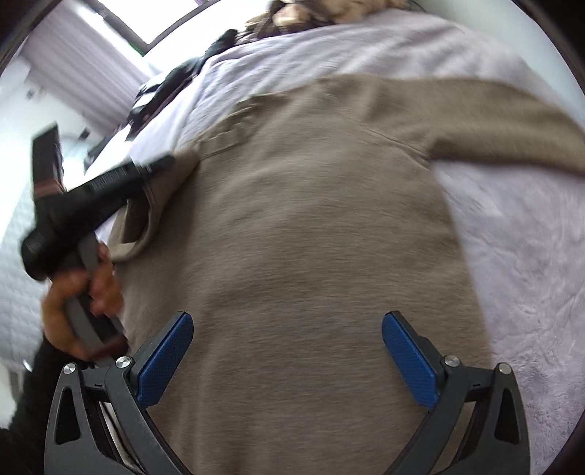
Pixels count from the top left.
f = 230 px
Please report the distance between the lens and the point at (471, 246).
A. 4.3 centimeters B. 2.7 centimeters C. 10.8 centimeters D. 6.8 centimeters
C. 10.8 centimeters
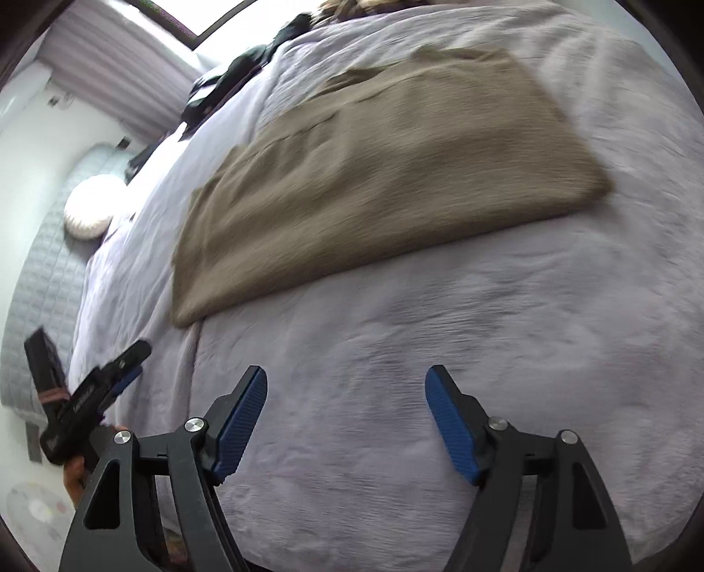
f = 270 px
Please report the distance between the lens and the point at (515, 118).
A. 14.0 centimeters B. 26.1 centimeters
A. 14.0 centimeters
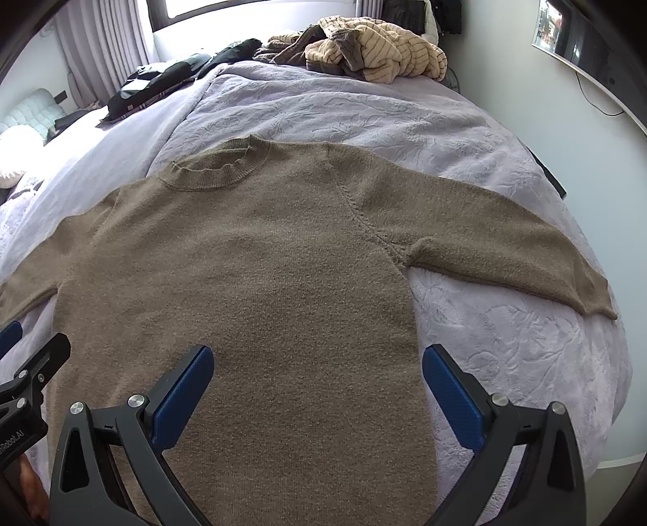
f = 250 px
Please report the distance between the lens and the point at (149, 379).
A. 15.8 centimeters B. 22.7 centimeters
A. 15.8 centimeters
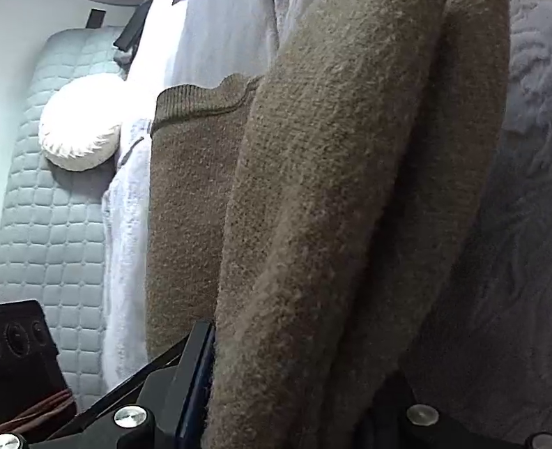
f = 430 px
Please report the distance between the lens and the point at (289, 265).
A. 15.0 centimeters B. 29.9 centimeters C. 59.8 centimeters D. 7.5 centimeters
D. 7.5 centimeters
